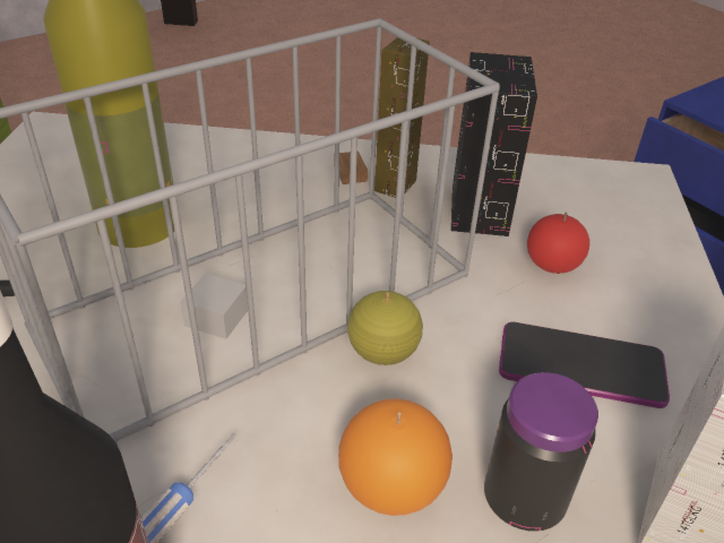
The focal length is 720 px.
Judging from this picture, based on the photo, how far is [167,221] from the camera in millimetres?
690

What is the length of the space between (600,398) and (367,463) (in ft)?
0.799

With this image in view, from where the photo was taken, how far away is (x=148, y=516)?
0.502 m

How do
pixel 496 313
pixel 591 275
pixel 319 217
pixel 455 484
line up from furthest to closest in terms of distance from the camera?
pixel 319 217 → pixel 591 275 → pixel 496 313 → pixel 455 484

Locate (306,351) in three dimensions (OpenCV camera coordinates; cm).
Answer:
(-5.1, 7.2, 64.9)

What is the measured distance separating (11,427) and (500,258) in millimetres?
567

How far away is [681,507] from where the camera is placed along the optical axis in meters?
0.464

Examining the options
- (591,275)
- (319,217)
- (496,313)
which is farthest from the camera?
(319,217)

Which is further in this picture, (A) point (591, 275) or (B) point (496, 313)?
(A) point (591, 275)

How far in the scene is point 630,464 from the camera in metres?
0.571

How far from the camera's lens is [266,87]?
111.00 inches

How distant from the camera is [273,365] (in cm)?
63.2

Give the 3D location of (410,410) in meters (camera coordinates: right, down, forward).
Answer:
(0.034, 0.099, 0.512)

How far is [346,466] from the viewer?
0.502m

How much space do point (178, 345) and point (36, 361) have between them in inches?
4.81

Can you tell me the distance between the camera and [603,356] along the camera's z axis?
2.130 ft

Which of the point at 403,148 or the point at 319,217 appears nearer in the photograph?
the point at 403,148

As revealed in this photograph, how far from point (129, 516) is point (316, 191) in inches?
21.76

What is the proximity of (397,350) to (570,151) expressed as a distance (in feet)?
6.863

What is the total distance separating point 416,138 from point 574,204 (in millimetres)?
203

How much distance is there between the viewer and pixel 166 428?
584 mm

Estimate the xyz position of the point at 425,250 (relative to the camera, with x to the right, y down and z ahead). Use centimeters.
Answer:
(6.9, -2.3, 77.3)
